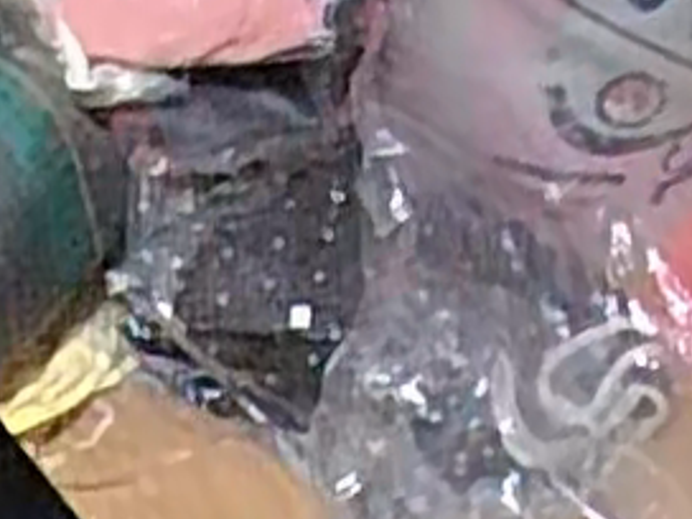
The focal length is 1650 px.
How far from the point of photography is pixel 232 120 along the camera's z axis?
100.8 centimetres

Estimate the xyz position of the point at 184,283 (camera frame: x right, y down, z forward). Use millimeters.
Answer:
(-92, 13, 956)

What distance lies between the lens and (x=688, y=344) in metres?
0.962

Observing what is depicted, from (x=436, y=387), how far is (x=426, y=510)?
7.8cm

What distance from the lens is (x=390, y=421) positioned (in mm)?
858

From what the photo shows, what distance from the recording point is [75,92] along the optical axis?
0.999 metres

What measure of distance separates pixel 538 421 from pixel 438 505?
2.74 inches

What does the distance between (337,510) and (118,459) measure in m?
0.140

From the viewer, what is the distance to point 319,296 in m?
0.916

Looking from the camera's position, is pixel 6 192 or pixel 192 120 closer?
pixel 6 192

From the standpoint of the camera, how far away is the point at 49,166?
93.3 cm

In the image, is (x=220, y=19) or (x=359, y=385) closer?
(x=359, y=385)

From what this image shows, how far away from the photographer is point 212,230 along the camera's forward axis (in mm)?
984

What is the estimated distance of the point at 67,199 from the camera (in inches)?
36.59

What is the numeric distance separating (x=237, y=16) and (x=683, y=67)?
267 mm

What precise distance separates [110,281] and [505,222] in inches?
9.02

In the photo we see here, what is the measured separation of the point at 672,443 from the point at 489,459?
124 mm

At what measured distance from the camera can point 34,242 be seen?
0.930 m

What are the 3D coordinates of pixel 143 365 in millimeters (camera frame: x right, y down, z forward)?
(-119, 62, 996)

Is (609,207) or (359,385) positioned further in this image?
(609,207)

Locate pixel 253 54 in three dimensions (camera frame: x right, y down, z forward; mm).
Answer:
(-56, -123, 993)
